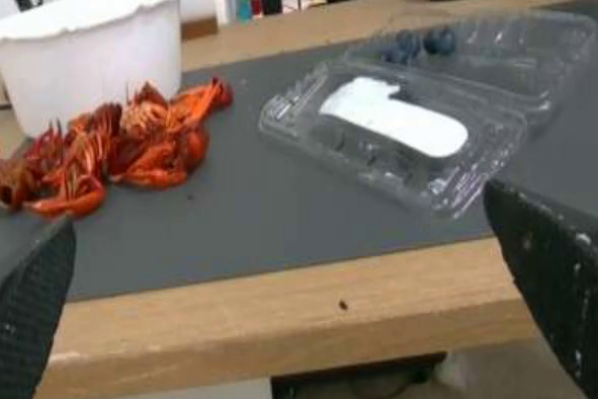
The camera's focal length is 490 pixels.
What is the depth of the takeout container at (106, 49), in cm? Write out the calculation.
Actual size ≈ 19.4 cm
Edge pixels: (4, 80), (179, 28)
Size in pixels = √((179 − 4)² + (80 − 28)²) = 183 px
Depth = focal length × actual size / size in pixels = 490 × 19.4 / 183 = 51.9 cm
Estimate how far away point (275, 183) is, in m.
0.38
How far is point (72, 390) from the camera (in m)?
0.27
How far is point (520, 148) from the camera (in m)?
0.36
